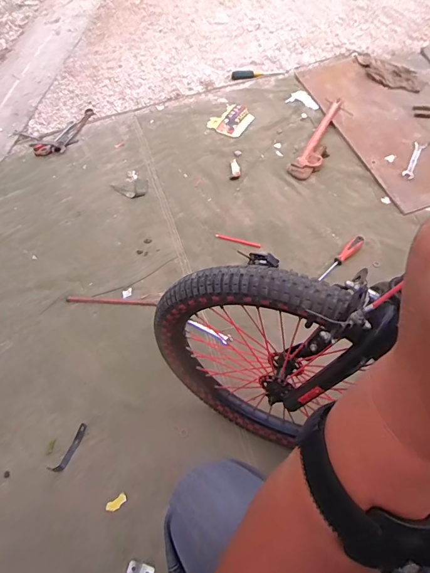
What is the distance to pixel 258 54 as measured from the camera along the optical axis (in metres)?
1.621

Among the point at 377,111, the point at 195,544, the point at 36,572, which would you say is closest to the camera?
the point at 195,544

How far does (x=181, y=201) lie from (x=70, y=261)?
381 mm

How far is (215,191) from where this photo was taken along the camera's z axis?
1254 mm

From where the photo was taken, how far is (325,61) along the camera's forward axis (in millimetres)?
1565

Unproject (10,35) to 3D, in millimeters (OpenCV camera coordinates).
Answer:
(-872, -1070, 1679)

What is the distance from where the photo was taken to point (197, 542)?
1.407 ft

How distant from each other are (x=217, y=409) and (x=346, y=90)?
1.249 metres

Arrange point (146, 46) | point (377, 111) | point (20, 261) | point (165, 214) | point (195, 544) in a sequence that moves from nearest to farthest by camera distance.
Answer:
point (195, 544) → point (20, 261) → point (165, 214) → point (377, 111) → point (146, 46)

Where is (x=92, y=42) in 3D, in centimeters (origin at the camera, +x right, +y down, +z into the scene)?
(-52.1, -103.8, 167.5)

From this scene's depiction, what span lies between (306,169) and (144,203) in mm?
530

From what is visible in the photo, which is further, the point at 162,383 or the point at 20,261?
the point at 20,261

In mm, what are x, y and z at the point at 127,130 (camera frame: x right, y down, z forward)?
(-313, -561, 1412)

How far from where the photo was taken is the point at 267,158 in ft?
4.285

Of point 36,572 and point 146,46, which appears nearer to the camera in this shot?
point 36,572

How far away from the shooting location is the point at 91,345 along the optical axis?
1.044m

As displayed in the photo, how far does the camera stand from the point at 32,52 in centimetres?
159.0

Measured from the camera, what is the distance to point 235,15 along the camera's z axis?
175.5 cm

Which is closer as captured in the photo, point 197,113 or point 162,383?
point 162,383

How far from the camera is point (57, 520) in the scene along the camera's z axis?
833 millimetres

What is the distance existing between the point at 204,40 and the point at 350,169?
0.918m

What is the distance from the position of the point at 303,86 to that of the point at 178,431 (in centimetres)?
130.7

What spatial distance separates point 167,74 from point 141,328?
3.639ft
